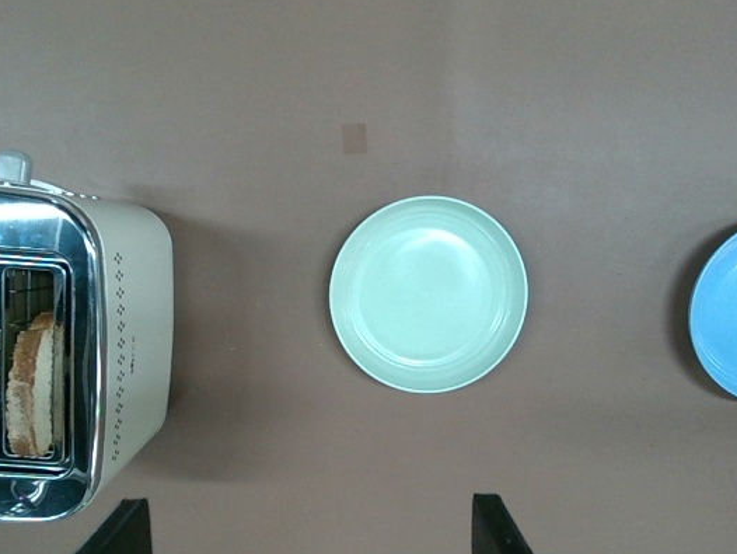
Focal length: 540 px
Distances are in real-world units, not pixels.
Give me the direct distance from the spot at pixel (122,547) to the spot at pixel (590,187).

~552 millimeters

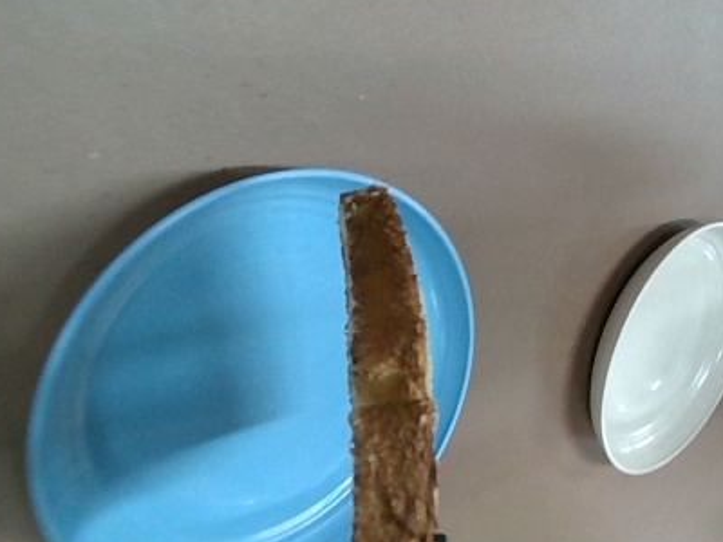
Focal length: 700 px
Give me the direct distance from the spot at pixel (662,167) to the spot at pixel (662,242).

~58 millimeters

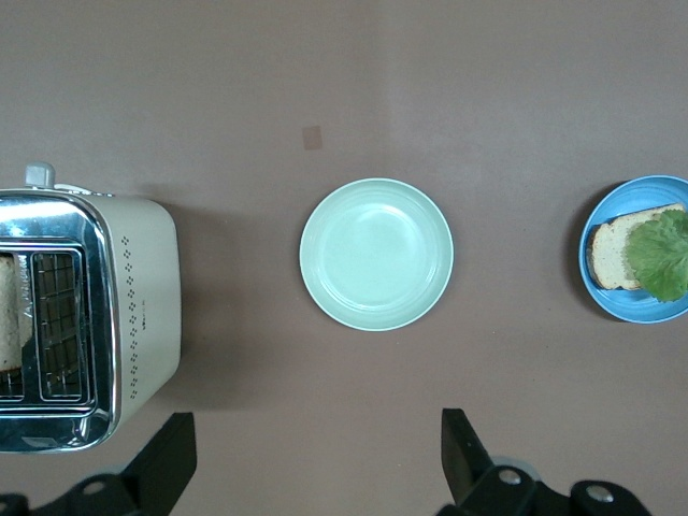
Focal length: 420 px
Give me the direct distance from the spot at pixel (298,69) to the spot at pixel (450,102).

~203 millimeters

